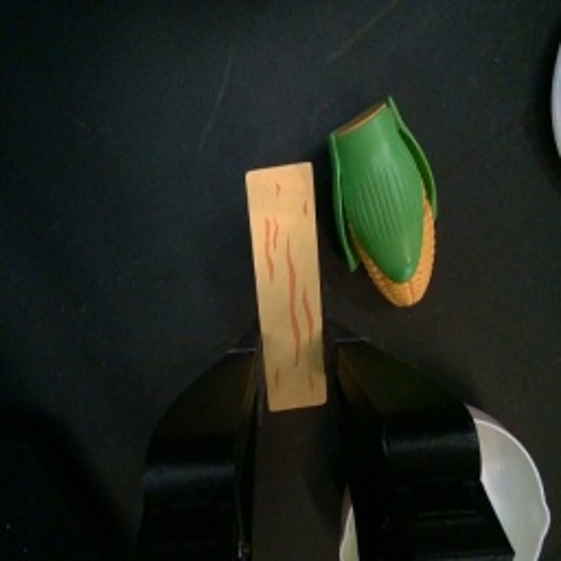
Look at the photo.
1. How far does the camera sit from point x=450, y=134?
18.5cm.
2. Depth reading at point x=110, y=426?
21.0cm.
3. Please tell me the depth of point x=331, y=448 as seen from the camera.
21.5cm.
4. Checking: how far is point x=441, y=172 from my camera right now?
18.8cm.
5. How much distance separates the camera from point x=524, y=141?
18.6cm.
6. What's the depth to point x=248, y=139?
18.2cm.
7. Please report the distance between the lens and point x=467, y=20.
17.6cm.
